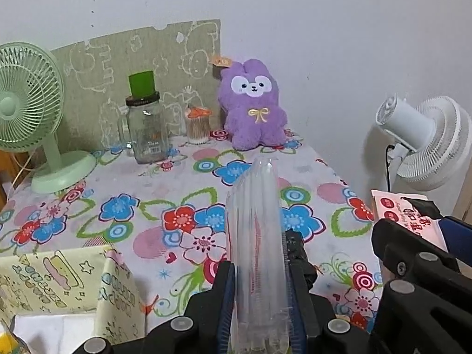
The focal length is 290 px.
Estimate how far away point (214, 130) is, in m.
0.71
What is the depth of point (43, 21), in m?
0.44
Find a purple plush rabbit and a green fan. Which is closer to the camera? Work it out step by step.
Purple plush rabbit: at (247, 94), depth: about 58.3 cm
Green fan: at (30, 109), depth: about 36.5 cm
Depths: 36.5 < 58.3
Closer to the camera: green fan
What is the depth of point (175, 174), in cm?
52.4
